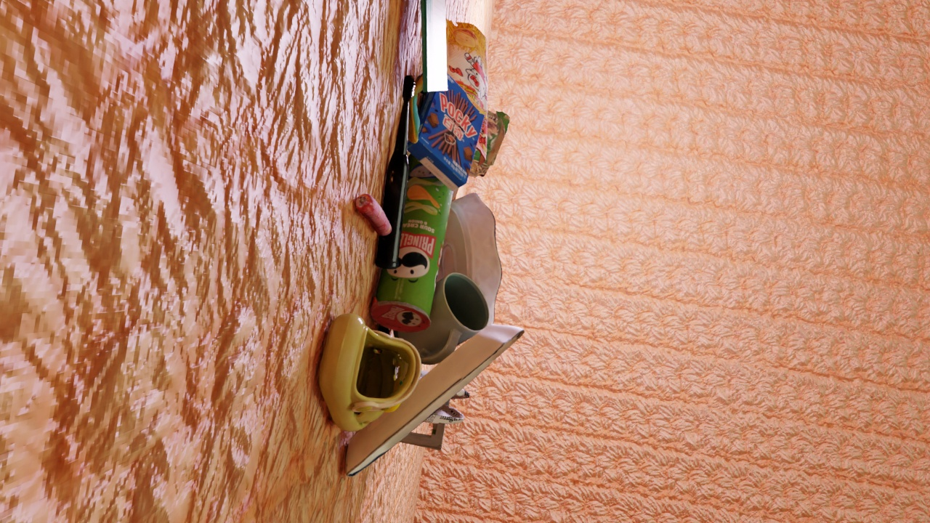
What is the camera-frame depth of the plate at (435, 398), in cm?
79.3
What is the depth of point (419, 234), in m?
0.79
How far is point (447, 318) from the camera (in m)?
0.80
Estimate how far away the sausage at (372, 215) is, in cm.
65.8
